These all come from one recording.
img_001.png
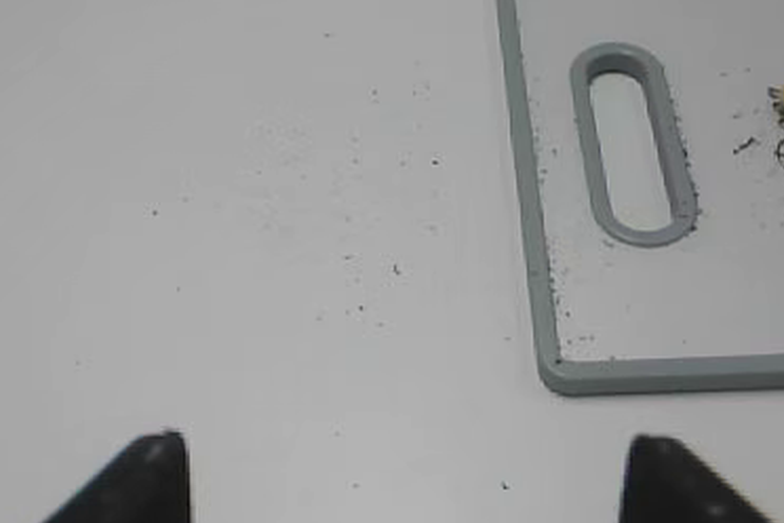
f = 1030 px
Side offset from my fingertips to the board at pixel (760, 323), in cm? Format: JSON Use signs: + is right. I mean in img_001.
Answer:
{"right_cm": 13.1}
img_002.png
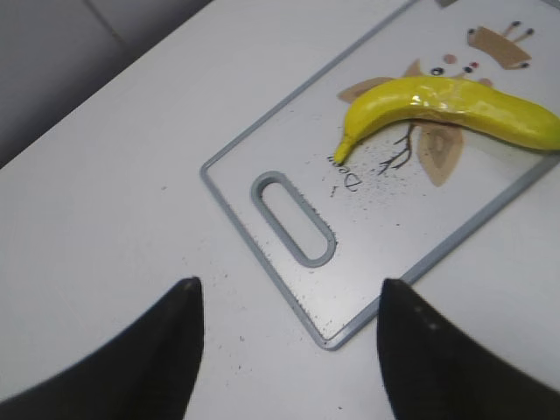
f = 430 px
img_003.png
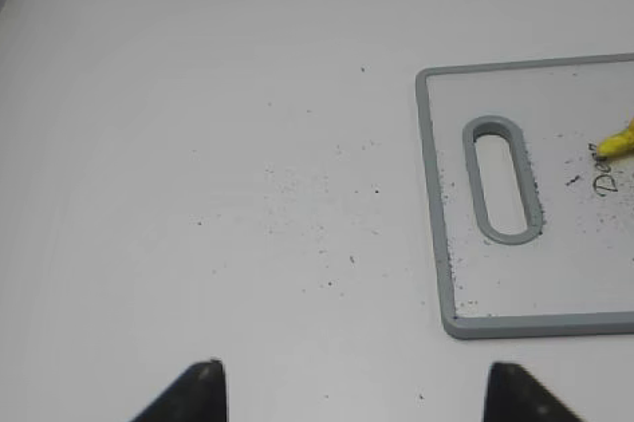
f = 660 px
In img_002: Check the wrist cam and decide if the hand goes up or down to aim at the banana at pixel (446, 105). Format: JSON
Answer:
{"answer": "up"}
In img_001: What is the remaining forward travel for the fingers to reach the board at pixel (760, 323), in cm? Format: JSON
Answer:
{"answer_cm": 24.0}
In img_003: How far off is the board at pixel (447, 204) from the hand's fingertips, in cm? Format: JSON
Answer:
{"answer_cm": 31.6}
